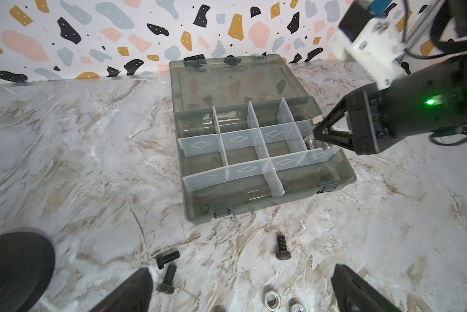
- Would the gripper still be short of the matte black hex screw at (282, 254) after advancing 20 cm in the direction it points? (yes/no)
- no
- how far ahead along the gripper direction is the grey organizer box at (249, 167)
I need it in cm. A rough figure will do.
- roughly 23 cm
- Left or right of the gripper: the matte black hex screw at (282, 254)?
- right
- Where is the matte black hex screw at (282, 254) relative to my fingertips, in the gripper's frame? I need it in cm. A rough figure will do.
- 6 cm right; 15 cm down; 14 cm forward
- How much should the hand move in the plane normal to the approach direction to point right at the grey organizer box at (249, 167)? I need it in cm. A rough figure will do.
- 1 cm right; 5 cm down
